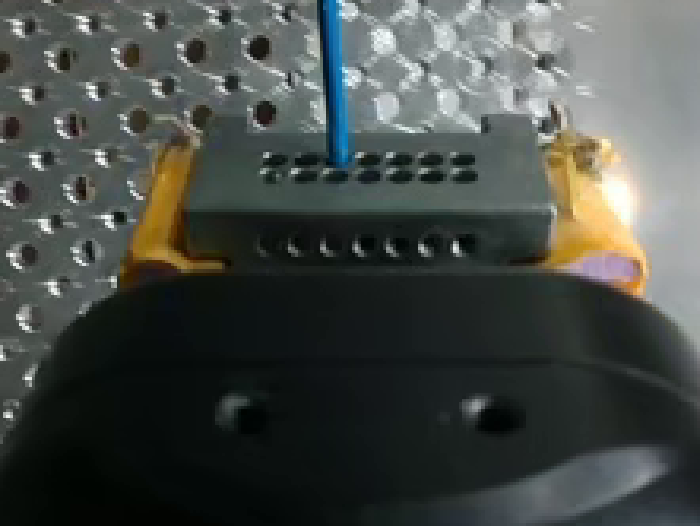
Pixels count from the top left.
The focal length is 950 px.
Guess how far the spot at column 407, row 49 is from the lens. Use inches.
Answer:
Approx. 11.9 inches
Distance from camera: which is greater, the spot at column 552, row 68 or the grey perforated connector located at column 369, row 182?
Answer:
The spot at column 552, row 68
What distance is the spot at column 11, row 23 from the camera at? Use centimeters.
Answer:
Approx. 29.2 centimeters
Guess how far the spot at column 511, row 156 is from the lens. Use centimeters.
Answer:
Approx. 12.9 centimeters
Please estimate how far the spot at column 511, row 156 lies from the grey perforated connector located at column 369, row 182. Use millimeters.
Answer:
Approx. 20 millimeters
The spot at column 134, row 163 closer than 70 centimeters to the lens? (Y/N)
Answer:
Y
